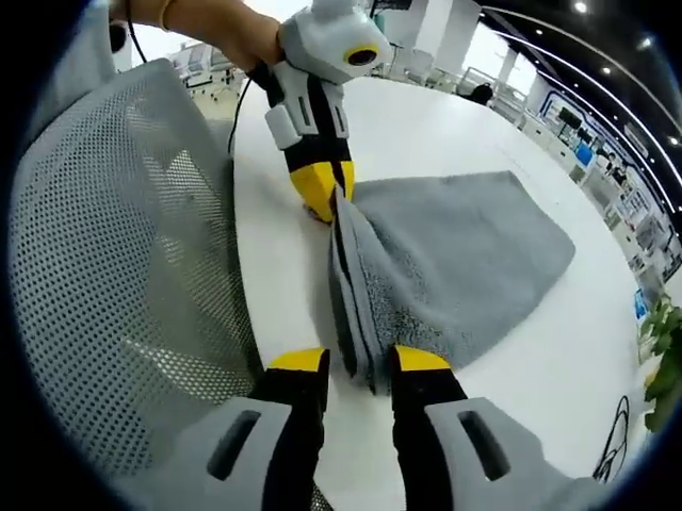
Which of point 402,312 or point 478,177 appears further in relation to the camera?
point 478,177

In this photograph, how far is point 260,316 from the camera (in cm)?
13.6

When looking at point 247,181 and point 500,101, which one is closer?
point 247,181

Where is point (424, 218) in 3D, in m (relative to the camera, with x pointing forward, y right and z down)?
(0.213, 0.071, -0.029)

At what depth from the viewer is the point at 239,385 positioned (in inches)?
4.24

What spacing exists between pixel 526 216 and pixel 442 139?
0.668ft

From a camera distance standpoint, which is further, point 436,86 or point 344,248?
point 436,86

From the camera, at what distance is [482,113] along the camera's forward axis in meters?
0.69

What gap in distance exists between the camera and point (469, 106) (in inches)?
27.27

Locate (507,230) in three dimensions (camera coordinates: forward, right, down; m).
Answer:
(0.233, 0.194, -0.022)

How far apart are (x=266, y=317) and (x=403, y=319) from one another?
8.9cm

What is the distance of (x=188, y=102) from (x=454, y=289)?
0.32 metres

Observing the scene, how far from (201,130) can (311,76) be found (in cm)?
13.4

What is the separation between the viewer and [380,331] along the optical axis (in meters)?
0.13

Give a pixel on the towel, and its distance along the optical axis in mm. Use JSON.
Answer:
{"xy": [458, 256], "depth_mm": 193}

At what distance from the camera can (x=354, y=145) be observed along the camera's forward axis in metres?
0.28

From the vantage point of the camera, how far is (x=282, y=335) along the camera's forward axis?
131 millimetres

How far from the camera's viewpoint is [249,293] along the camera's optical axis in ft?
0.47
